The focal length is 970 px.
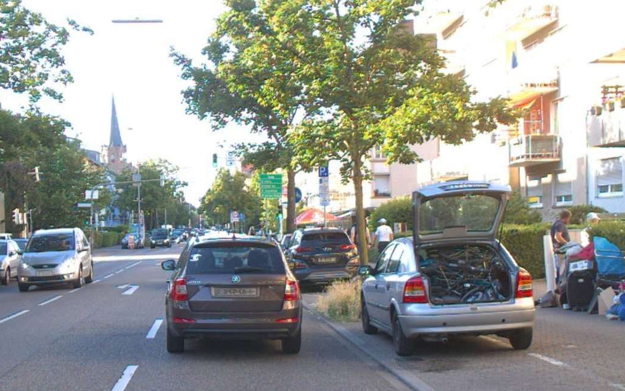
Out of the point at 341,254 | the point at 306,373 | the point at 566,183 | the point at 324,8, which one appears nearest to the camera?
the point at 306,373

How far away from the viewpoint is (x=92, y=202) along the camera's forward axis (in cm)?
7698

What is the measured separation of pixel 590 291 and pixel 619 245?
907 mm

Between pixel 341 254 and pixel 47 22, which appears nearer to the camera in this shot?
pixel 341 254

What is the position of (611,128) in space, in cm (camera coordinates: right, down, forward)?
(952, -204, 3230)

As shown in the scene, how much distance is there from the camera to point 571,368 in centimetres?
1043

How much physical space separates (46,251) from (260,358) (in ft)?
58.9

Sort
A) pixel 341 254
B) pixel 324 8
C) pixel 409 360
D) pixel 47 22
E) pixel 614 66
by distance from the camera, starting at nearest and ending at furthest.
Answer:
pixel 409 360
pixel 324 8
pixel 341 254
pixel 47 22
pixel 614 66

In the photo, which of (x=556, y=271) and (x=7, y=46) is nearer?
(x=556, y=271)

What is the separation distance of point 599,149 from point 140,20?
17564 millimetres

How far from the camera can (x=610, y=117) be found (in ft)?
106

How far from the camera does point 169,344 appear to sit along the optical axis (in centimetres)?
1302

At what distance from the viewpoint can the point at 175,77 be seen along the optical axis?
1441 inches

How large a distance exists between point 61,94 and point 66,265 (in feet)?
16.1

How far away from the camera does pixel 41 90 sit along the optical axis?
92.5 feet

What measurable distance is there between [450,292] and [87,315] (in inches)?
310

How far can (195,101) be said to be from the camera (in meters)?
35.9

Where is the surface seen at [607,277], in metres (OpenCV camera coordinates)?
(4.77, 1.27, 16.27)

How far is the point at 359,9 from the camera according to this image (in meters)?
18.2

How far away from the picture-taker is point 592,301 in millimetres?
16796

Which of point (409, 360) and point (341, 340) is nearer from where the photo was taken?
point (409, 360)

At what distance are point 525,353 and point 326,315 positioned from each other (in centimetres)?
669

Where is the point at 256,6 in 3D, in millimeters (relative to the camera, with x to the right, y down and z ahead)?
(-1046, -3295, 17997)
